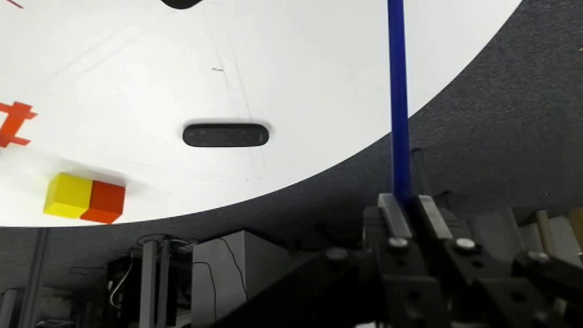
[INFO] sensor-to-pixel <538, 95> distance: 197 cm
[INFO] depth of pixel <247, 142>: 67 cm
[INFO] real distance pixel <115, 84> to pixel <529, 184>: 284 cm
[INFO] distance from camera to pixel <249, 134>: 66 cm
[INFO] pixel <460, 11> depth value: 48 cm
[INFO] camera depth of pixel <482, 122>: 215 cm
